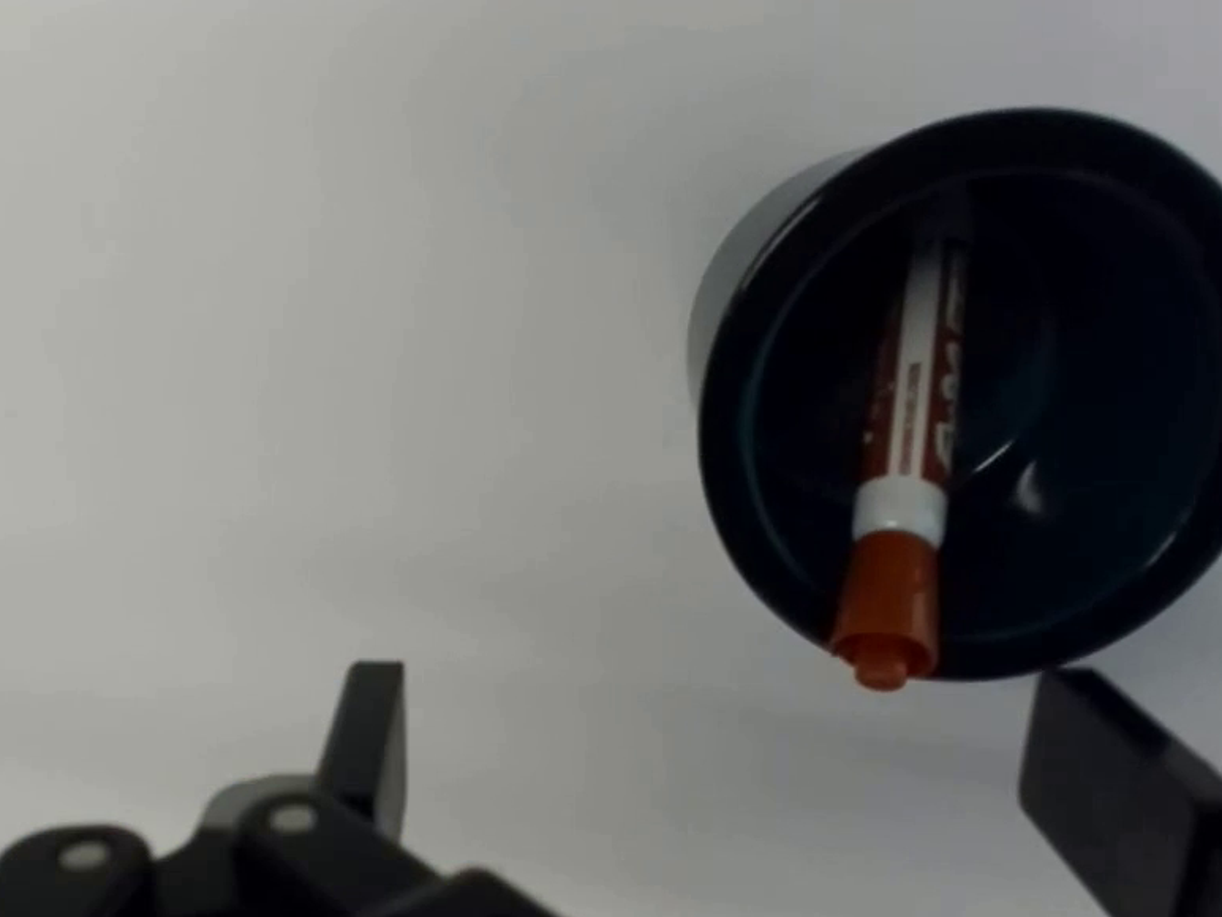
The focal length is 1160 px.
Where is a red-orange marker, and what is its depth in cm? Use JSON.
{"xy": [882, 637], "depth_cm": 20.7}
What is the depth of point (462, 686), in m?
0.338
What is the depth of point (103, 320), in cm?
30.9
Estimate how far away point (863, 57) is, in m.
0.272
